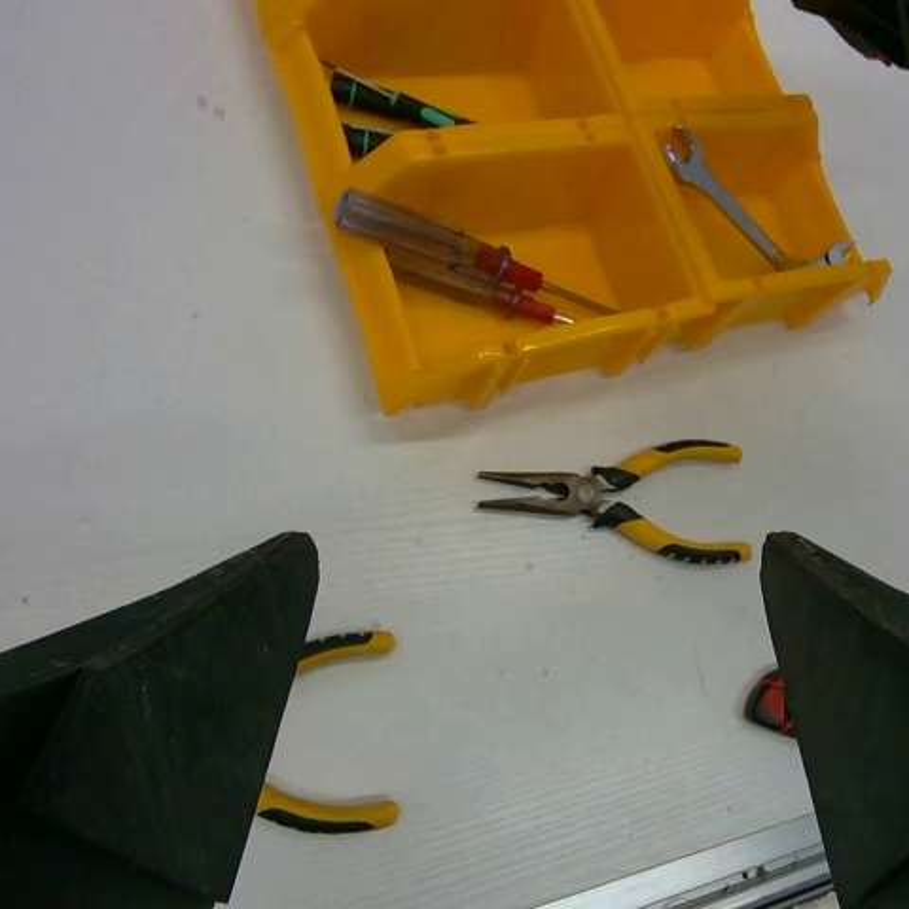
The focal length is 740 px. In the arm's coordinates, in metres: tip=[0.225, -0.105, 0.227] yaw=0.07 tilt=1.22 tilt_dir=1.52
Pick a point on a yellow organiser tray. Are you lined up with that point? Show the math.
Yellow organiser tray: at (574, 89)
Where the gripper would land, going straight down: (411, 642)
Gap right in the image ≈ 0.073 m
Gap up in the image ≈ 0.325 m
Image right, in the arm's axes = (cos(yaw), sin(yaw)) = (cos(0.07), sin(0.07)) = (0.998, 0.070)
Image up, in the arm's axes = (-sin(yaw), cos(yaw)) = (-0.070, 0.998)
Move = gap right × image right + gap up × image up = 0.073 × (0.998, 0.070) + 0.325 × (-0.070, 0.998) = (0.050, 0.329) m
Goal = tip + move = (0.225, -0.105) + (0.050, 0.329) = (0.275, 0.224) m
Distance to move = √(0.050² + 0.329²) = 0.333 m
Lined up (within 0.02 m)? 0.333 ≥ 0.02, so no
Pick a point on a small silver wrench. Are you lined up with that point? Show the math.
Small silver wrench: at (684, 160)
Where the gripper would land, going straight down: (411, 642)
Gap right in the image ≈ 0.131 m
Gap up in the image ≈ 0.266 m
Image right, in the arm's axes = (cos(yaw), sin(yaw)) = (cos(0.07), sin(0.07)) = (0.998, 0.070)
Image up, in the arm's axes = (-sin(yaw), cos(yaw)) = (-0.070, 0.998)
Move = gap right × image right + gap up × image up = 0.131 × (0.998, 0.070) + 0.266 × (-0.070, 0.998) = (0.112, 0.275) m
Goal = tip + move = (0.225, -0.105) + (0.112, 0.275) = (0.337, 0.170) m
Distance to move = √(0.112² + 0.275²) = 0.297 m
Lined up (within 0.02 m)? 0.297 ≥ 0.02, so no
